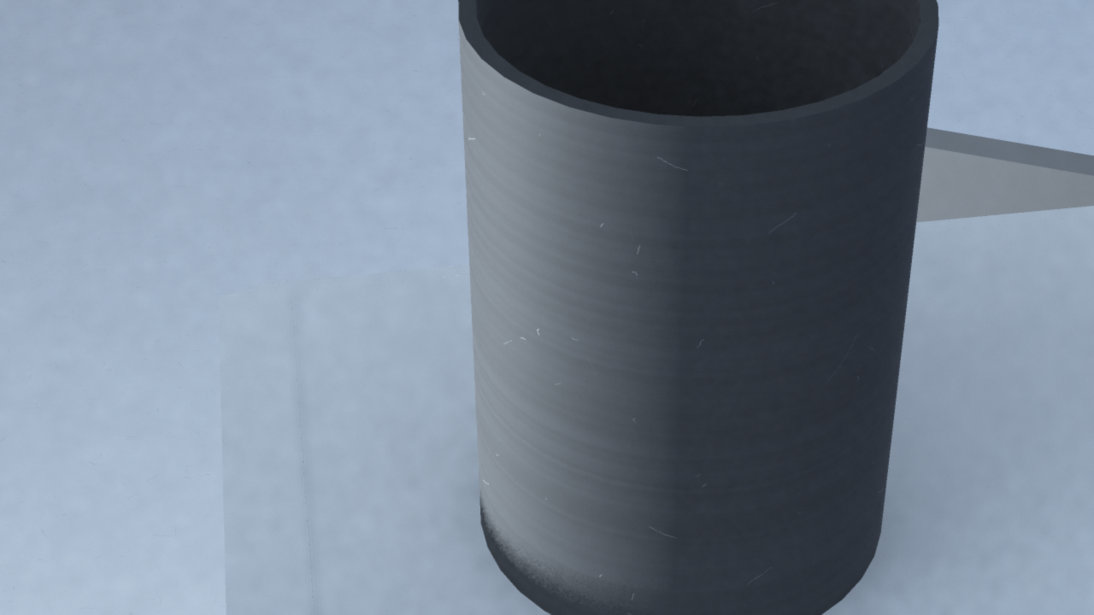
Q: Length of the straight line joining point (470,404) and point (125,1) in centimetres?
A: Estimated: 278.7 cm.
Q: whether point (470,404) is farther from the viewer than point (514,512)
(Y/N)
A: Y
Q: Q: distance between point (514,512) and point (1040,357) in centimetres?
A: Straight line: 13.4 cm.
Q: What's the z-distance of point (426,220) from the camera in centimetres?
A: Roughly 261.0 cm.
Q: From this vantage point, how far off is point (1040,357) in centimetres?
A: 44.3 cm from the camera.
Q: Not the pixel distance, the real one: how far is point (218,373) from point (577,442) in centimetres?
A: They're about 204.7 cm apart.
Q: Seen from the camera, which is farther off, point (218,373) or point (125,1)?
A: The farther one is point (125,1).
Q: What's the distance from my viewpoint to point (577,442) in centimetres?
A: Somewhere near 35.2 cm.
